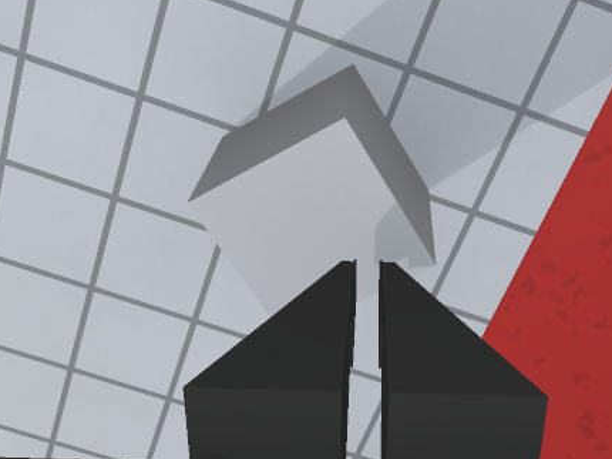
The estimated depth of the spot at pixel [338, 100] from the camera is 15.2cm.
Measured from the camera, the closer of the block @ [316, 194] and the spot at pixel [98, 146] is the block @ [316, 194].
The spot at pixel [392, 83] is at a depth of 17.2cm.
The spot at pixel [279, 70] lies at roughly 17.3cm from the camera.
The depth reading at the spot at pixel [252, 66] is 17.3cm.
